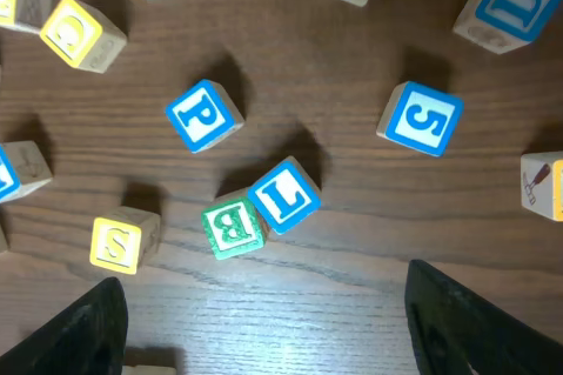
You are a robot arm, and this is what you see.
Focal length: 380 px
<question>gripper has to go right for the yellow cube located at [128, 228]?
[A] Yes [B] No</question>
<answer>B</answer>
<question>How far ahead of your fingertips is the yellow cube located at [128, 228], counting only the way the gripper faces?
[A] 11.3 centimeters [B] 6.1 centimeters [C] 21.0 centimeters [D] 39.1 centimeters</question>
<answer>A</answer>
